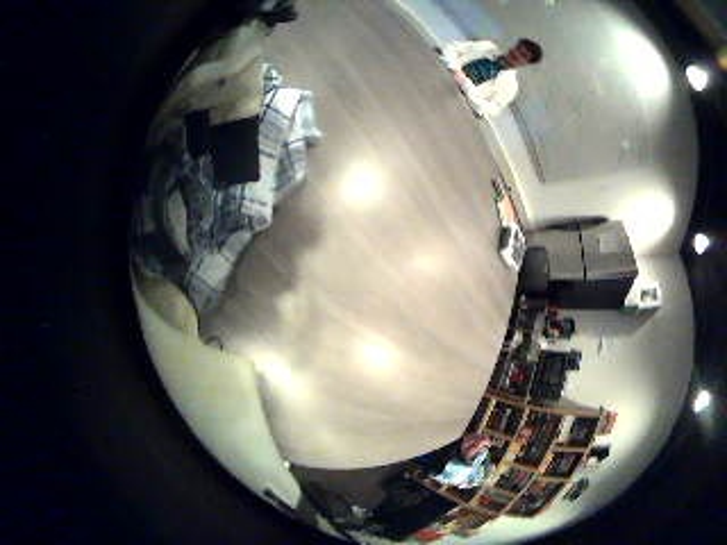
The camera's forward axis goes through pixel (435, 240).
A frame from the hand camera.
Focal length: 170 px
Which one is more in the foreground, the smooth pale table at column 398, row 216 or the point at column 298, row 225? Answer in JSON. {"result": "point at column 298, row 225"}
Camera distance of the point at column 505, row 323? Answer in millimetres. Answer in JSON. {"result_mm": 632}
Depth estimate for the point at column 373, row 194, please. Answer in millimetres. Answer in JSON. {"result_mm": 265}
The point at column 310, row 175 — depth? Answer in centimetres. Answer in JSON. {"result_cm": 19.1}
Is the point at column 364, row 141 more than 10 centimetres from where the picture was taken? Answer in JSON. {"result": true}
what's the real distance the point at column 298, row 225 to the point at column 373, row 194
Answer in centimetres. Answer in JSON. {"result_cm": 12.6}
